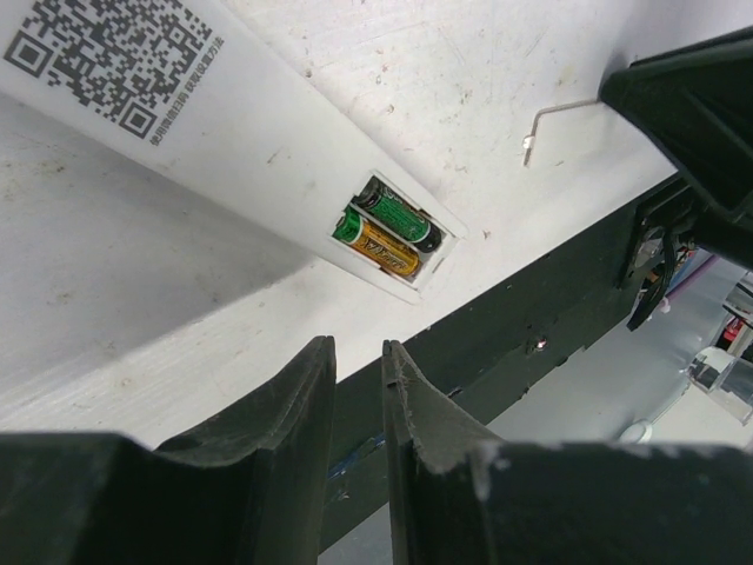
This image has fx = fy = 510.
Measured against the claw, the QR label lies left.
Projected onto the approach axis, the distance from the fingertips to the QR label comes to 0.3 in.
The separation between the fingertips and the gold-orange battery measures 1.3 in.
